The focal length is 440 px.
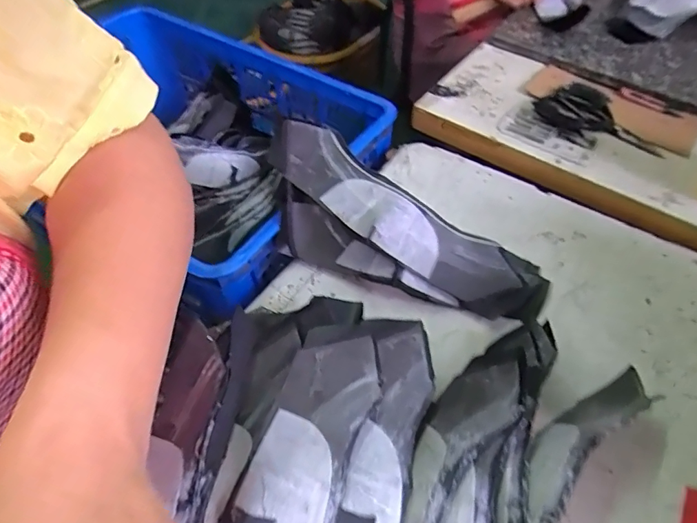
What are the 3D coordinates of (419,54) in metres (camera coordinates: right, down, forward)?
(0.182, -0.531, 1.133)

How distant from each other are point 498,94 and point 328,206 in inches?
15.34

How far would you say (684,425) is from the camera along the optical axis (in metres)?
0.412

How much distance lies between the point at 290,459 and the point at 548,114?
623 mm

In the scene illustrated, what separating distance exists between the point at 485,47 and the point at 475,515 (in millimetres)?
791

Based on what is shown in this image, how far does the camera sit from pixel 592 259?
531 millimetres

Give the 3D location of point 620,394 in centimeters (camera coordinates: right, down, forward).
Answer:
(25.4, 12.4, 39.6)

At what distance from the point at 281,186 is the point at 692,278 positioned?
24.42 inches

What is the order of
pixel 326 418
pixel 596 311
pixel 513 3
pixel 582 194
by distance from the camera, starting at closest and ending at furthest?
pixel 326 418, pixel 596 311, pixel 582 194, pixel 513 3

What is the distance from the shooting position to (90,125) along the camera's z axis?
0.222 m

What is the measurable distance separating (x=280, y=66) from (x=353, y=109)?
0.164 metres

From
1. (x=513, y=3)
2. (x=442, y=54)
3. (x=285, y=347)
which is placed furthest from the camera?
(x=442, y=54)

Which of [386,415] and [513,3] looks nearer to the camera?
[386,415]

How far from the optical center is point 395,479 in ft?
1.049

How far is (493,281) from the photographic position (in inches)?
19.38

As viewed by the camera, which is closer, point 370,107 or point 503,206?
point 503,206

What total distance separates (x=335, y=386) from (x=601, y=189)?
1.545 feet

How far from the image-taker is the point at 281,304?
1.747ft

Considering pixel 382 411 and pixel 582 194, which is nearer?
pixel 382 411

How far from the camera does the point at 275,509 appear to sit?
0.277 metres

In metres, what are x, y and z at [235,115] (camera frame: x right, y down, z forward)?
(-0.215, -0.280, 0.864)

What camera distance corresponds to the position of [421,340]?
1.299ft

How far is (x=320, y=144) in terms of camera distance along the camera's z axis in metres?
0.525
